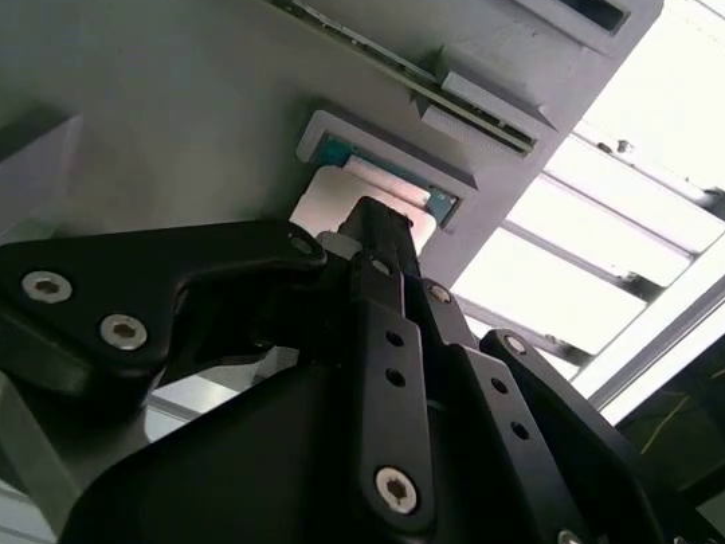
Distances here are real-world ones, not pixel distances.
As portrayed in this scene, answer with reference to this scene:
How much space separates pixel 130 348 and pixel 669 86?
17.4 centimetres

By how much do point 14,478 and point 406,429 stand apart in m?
0.057

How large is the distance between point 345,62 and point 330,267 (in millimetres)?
72

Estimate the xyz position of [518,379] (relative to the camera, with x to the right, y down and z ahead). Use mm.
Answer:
(32, 22, 111)

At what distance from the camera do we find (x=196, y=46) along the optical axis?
0.155 metres

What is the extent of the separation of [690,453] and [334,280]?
1.739m

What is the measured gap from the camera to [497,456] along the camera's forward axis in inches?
3.08

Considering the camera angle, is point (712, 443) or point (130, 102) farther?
point (712, 443)

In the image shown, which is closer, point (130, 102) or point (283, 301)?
point (283, 301)

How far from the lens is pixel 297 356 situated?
0.366 feet

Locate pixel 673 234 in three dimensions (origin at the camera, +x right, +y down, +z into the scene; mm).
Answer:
(113, -14, 196)

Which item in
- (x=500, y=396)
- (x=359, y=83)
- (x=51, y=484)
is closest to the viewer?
(x=51, y=484)

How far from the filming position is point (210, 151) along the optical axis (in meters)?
0.173

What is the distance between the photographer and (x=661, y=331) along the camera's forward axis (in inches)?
8.62

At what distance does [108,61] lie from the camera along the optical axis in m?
0.158

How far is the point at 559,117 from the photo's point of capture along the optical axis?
16.5 cm

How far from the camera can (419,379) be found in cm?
8.6

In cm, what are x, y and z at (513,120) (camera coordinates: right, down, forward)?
(4.0, -4.1, 14.3)

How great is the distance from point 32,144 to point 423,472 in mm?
146

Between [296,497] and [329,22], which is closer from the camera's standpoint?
[296,497]

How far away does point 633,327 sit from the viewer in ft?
0.716

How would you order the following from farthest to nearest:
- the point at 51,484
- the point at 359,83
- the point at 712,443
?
the point at 712,443 → the point at 359,83 → the point at 51,484

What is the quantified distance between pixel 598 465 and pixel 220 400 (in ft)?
0.607
